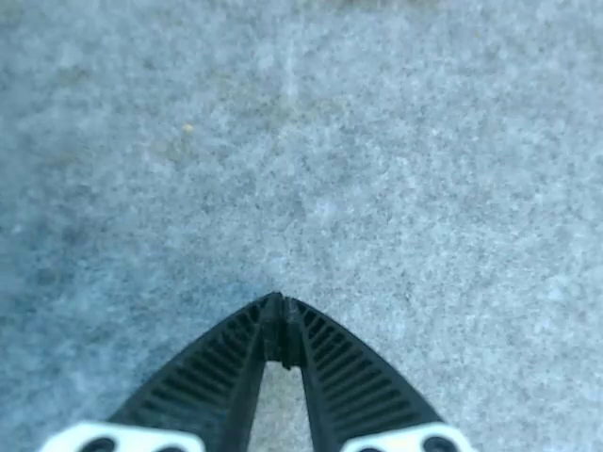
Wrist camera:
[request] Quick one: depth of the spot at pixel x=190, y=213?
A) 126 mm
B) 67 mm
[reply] A
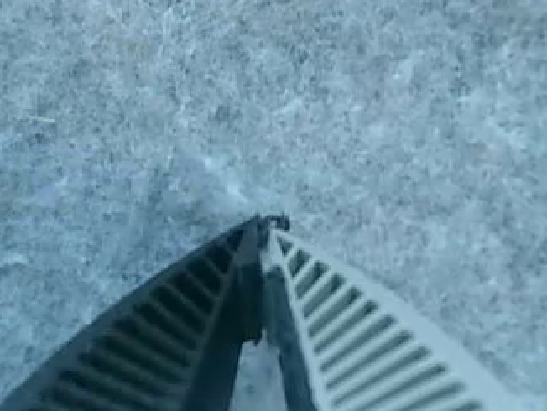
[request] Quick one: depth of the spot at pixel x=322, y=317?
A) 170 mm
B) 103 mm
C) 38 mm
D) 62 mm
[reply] B
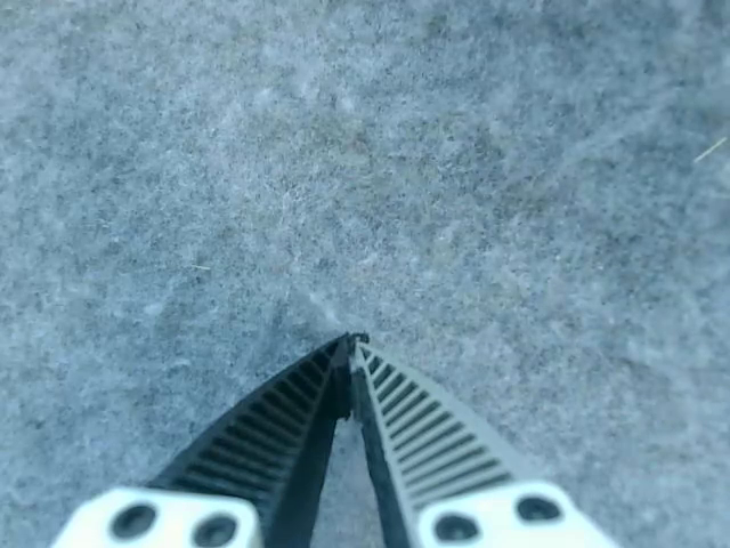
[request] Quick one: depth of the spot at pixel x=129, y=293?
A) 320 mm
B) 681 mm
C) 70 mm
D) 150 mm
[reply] D
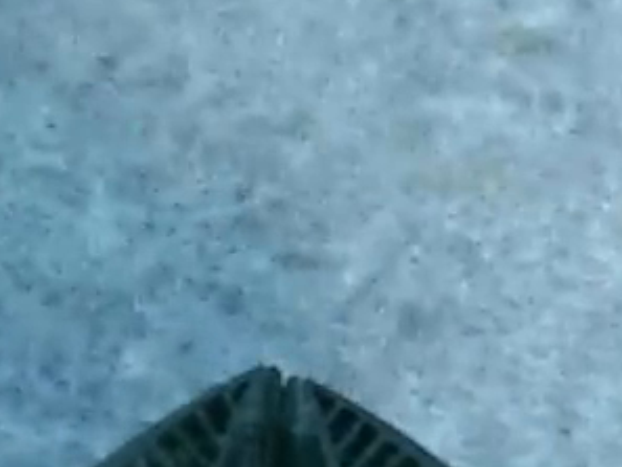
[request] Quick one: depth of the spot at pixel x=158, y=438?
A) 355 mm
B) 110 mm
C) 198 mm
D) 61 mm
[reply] B
